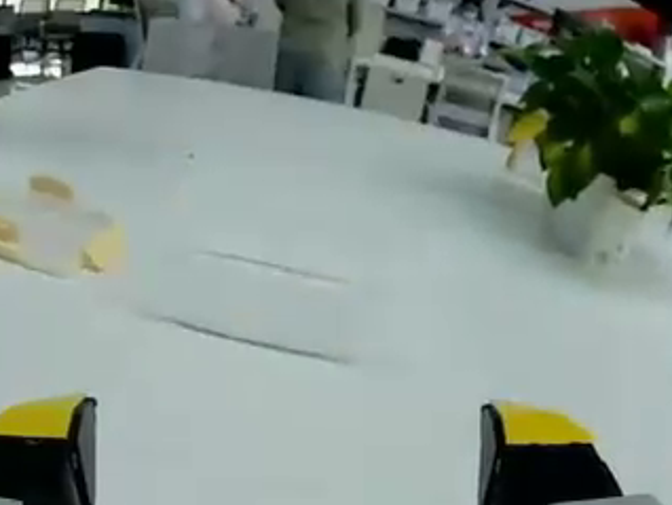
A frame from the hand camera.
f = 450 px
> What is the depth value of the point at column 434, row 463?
0.26m
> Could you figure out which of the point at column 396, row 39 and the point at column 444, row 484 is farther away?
The point at column 396, row 39
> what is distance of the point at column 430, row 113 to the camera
3.05m
